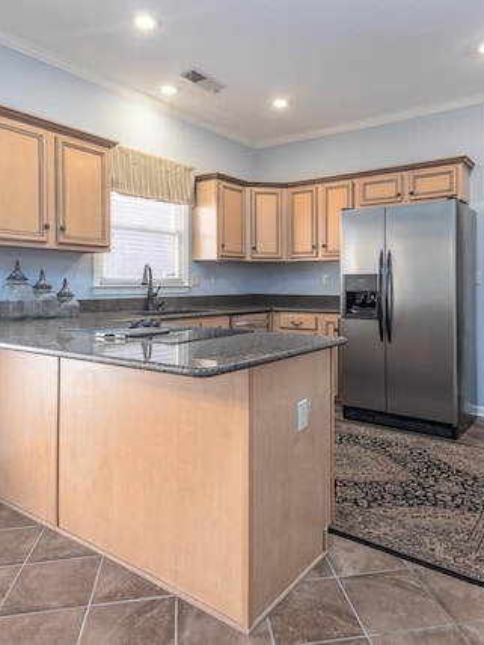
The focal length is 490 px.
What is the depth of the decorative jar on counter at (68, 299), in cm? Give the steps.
Opposite edges: (65, 277), (70, 316)
Real size ≈ 26.4 cm
Size in the image = √((70 − 65)² + (316 − 277)²) = 39 px
Distance = focal length × real size ÷ size in the image = 490 × 26.4 ÷ 39 = 331.7 cm
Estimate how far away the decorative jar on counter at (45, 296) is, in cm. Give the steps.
Opposite edges: (42, 268), (48, 317)
Real size ≈ 31.8 cm
Size in the image = √((48 − 42)² + (317 − 268)²) = 49 px
Distance = focal length × real size ÷ size in the image = 490 × 31.8 ÷ 49 = 318.0 cm
